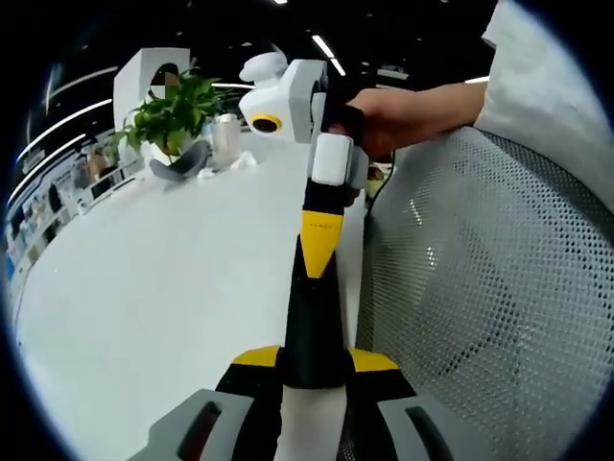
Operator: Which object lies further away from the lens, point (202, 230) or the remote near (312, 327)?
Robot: It's point (202, 230).
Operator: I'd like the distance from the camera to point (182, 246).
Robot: About 21.2 centimeters from the camera.
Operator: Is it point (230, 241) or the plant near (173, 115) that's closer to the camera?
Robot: point (230, 241)
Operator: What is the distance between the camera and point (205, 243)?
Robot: 21.8 centimeters.
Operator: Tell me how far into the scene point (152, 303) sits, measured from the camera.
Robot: That's 14.3 centimeters.
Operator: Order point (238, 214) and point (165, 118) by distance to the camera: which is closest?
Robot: Point (238, 214) is nearer the lens.
